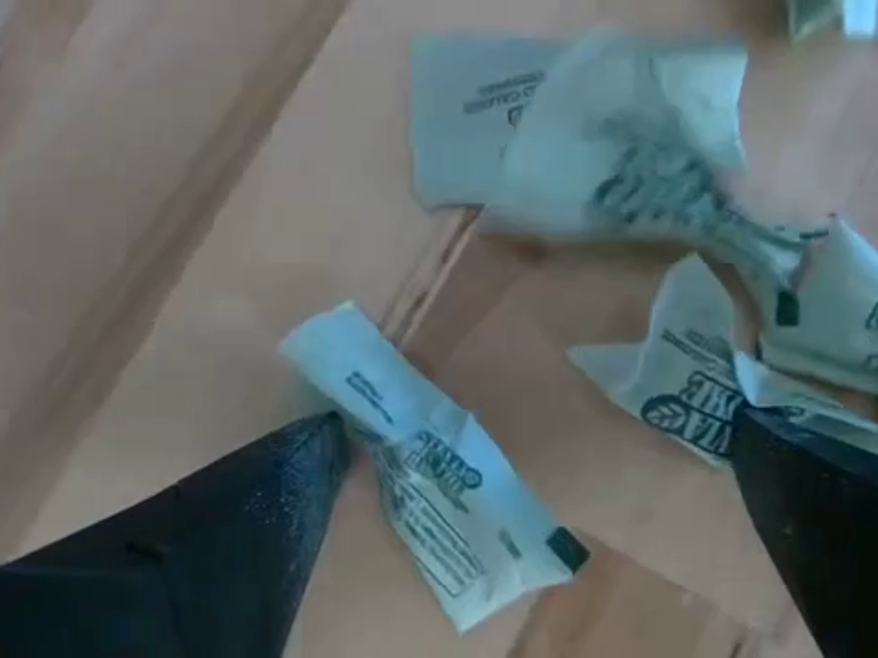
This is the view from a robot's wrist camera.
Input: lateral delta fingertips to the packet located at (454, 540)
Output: 15 mm left
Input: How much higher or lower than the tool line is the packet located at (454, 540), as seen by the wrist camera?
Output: 5 mm down
